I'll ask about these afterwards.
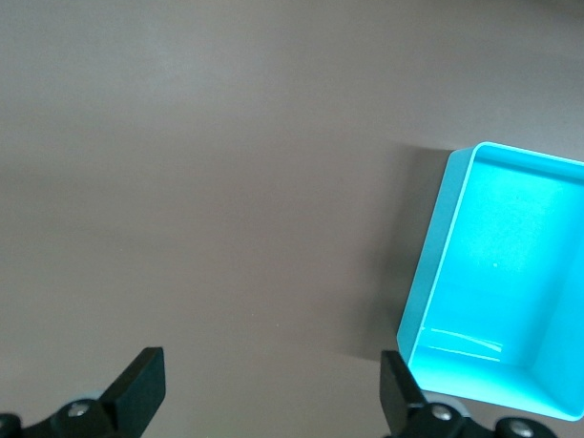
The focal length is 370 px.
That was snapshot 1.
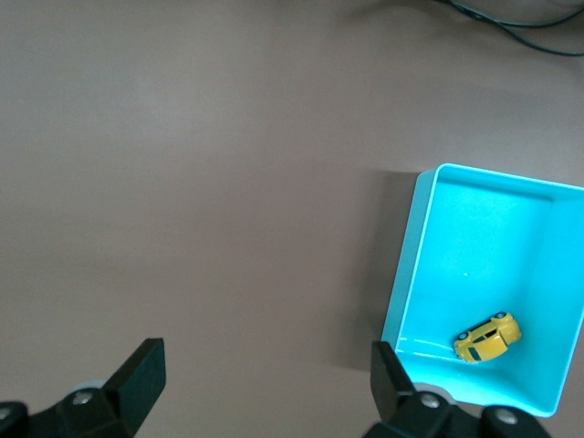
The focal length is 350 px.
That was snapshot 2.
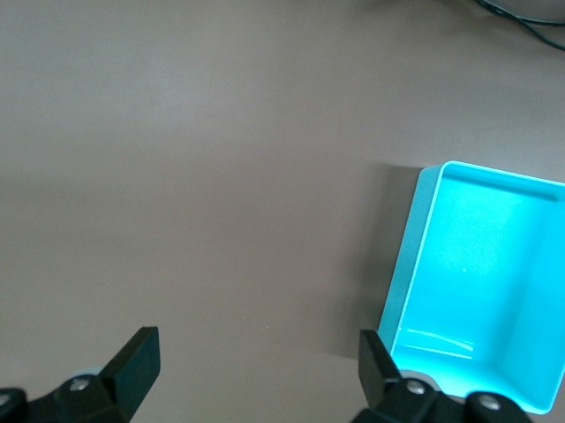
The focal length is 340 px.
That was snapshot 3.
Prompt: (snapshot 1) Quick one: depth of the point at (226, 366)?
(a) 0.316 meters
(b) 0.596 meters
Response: b

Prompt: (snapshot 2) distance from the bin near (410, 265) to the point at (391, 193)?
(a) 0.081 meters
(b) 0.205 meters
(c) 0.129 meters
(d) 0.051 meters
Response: c

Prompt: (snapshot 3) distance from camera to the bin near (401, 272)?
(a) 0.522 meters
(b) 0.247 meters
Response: a

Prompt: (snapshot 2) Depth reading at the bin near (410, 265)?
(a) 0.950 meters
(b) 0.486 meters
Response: b

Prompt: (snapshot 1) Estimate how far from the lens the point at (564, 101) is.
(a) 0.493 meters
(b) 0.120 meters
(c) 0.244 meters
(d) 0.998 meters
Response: a

